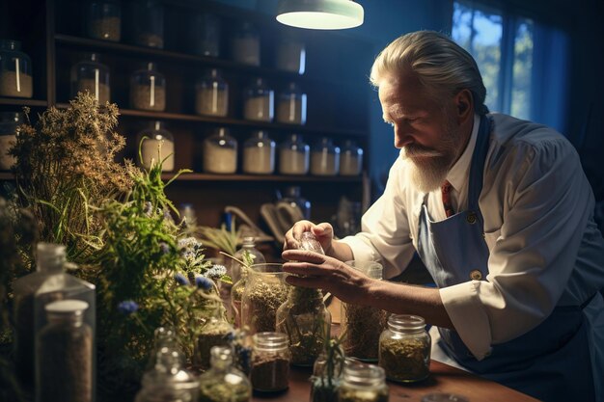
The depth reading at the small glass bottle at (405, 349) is 1.42 meters.
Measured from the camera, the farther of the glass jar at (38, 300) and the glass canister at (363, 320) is the glass canister.
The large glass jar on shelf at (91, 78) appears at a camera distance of 2.79 meters.
